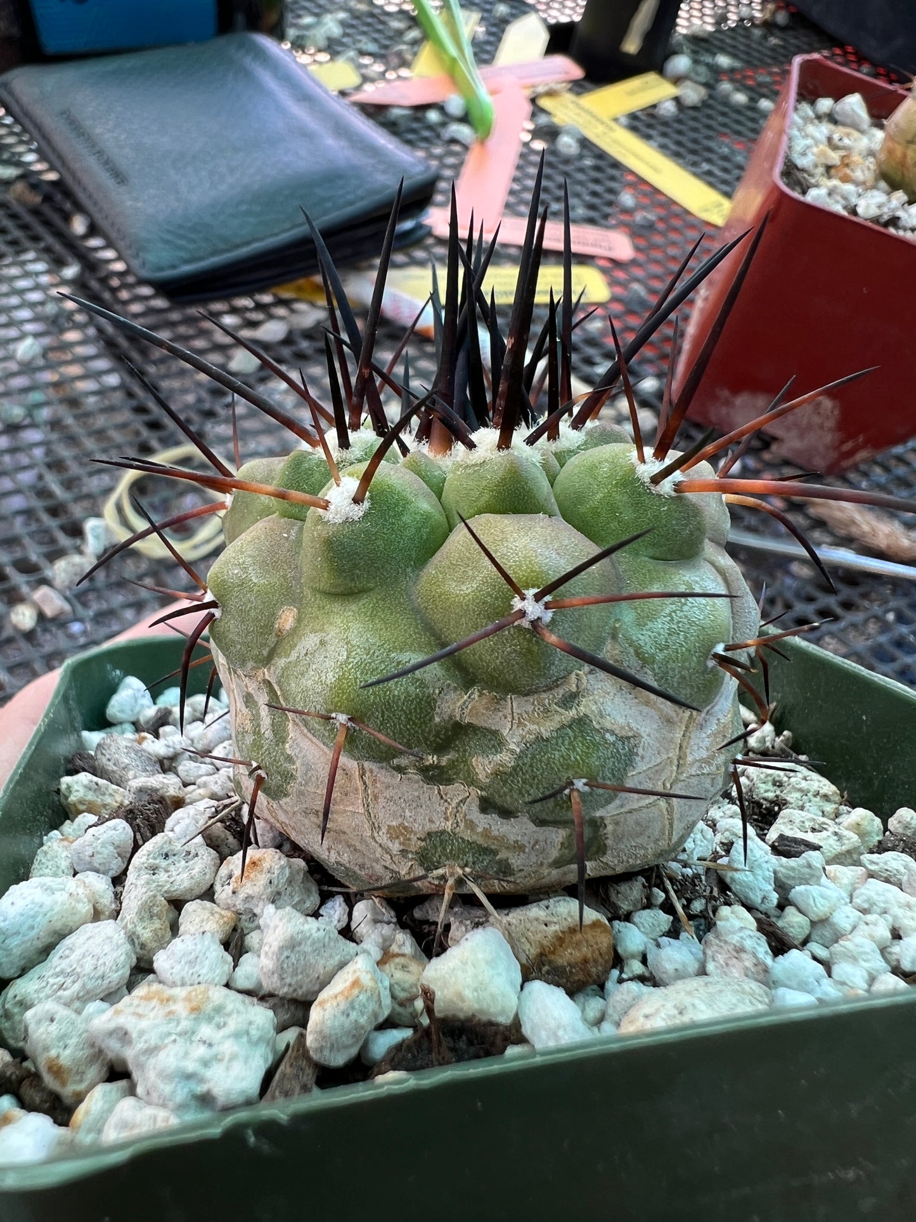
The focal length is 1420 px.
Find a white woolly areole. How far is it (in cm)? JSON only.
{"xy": [487, 448], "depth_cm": 13.8}
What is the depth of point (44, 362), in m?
0.306
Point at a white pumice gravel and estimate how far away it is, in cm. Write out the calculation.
Position in the image: (189, 1046)
Edge pixels: (89, 1029), (270, 1058)
Apparent size = √((270 - 89)² + (1058 - 1029)²) = 183 px
Actual size ≈ 1.8 cm
Distance from the camera = focal length × actual size / apparent size = 1420 × 1.8 / 183 = 14.0 cm
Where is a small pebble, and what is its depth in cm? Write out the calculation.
Position in the image: (694, 1004)
Edge pixels: (623, 1017), (768, 990)
Apparent size = √((768 - 623)² + (1017 - 990)²) = 147 px
Actual size ≈ 1.4 cm
Distance from the camera = focal length × actual size / apparent size = 1420 × 1.4 / 147 = 13.5 cm
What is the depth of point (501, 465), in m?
0.136
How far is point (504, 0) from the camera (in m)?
0.461
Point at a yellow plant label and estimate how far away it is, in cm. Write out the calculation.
Position in the image: (506, 283)
Edge pixels: (388, 280), (608, 285)
Apparent size = √((608 - 388)² + (285 - 280)²) = 220 px
Actual size ≈ 5.1 cm
Distance from the camera = focal length × actual size / apparent size = 1420 × 5.1 / 220 = 32.9 cm
